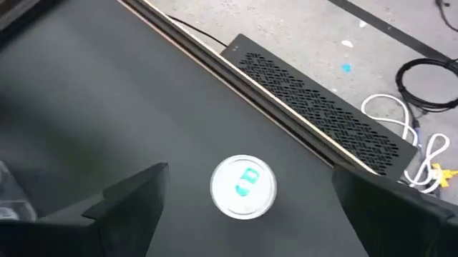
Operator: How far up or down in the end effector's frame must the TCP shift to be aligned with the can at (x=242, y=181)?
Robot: down 5.3 cm
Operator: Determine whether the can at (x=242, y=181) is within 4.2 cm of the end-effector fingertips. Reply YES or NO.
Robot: NO
